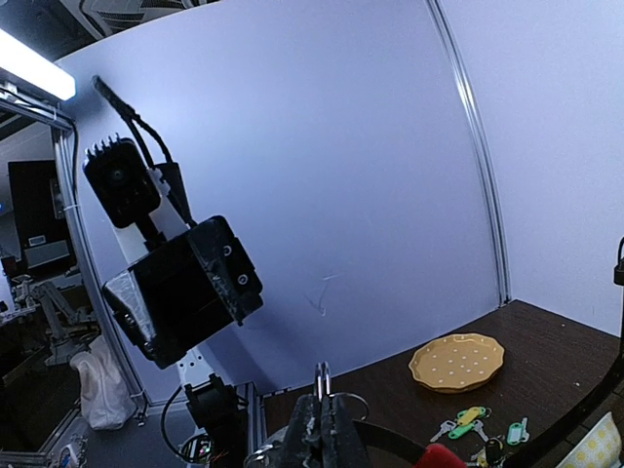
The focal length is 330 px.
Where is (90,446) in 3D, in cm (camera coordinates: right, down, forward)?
(-51.5, 48.9, 51.9)

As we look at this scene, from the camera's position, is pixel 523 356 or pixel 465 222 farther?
pixel 465 222

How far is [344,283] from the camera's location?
761 mm

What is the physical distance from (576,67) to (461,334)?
60.5 cm

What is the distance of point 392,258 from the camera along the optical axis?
776mm

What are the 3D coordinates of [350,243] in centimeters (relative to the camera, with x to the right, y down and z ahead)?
(7.7, 2.7, 75.6)

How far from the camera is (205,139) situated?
0.676m

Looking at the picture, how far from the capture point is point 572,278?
57.9 cm

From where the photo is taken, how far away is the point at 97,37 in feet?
6.116

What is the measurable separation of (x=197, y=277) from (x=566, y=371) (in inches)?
24.49

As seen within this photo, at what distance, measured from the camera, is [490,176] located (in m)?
0.788

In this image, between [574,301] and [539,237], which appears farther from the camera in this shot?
[539,237]

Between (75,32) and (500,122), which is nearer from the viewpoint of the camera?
(500,122)

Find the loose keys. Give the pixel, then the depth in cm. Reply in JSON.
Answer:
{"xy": [470, 420], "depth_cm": 42.9}

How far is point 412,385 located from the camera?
58.7cm

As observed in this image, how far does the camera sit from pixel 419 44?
0.744m

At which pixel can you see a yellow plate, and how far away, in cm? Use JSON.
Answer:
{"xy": [456, 363], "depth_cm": 59.2}

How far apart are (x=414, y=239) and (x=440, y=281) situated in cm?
13.6

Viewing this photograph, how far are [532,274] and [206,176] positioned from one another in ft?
2.698
